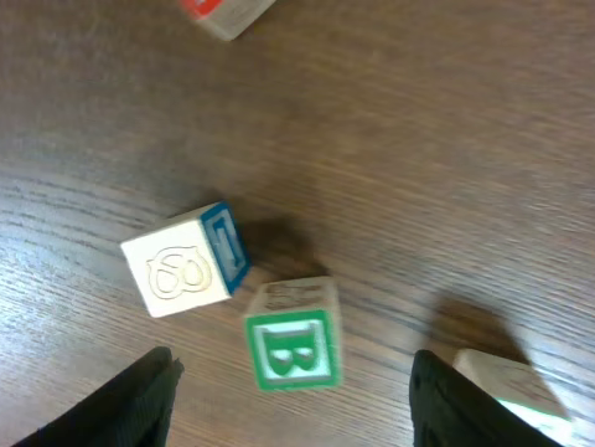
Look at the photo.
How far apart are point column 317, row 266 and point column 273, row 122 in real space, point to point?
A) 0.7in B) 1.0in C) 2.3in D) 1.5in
C)
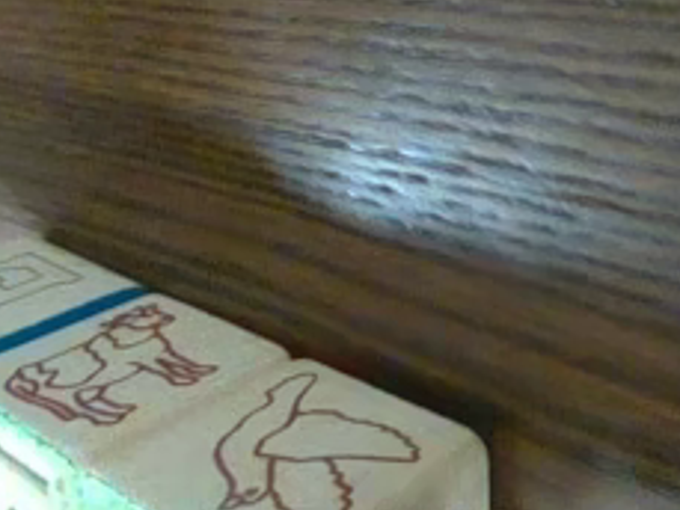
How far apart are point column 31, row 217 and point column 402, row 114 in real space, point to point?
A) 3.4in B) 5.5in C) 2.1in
A)
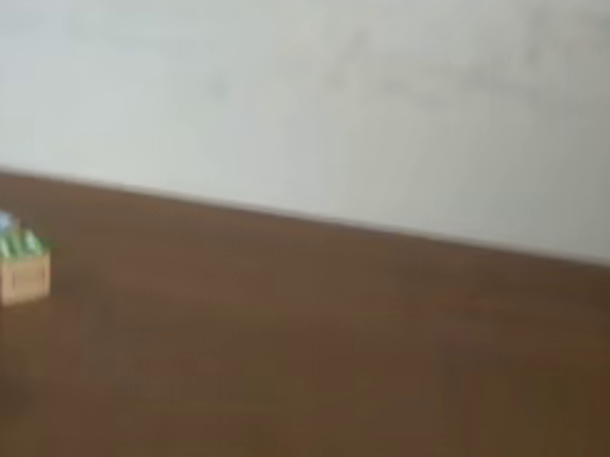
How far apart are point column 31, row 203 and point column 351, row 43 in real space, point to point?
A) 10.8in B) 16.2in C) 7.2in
A)
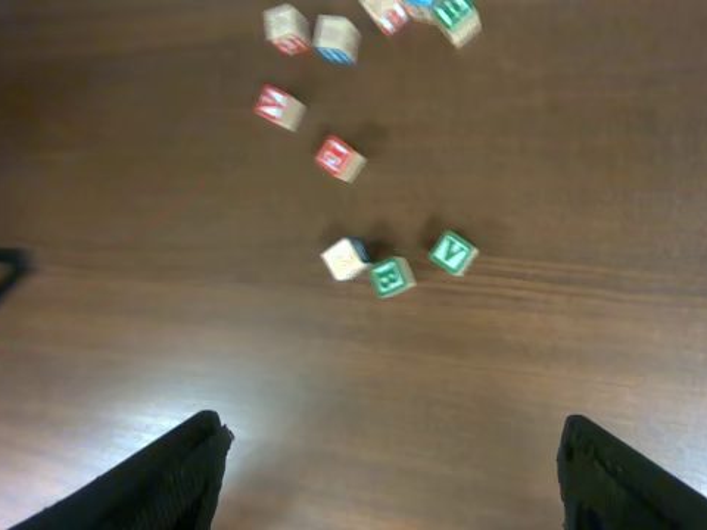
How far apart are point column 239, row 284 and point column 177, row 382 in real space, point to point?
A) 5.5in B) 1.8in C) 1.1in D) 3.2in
A)
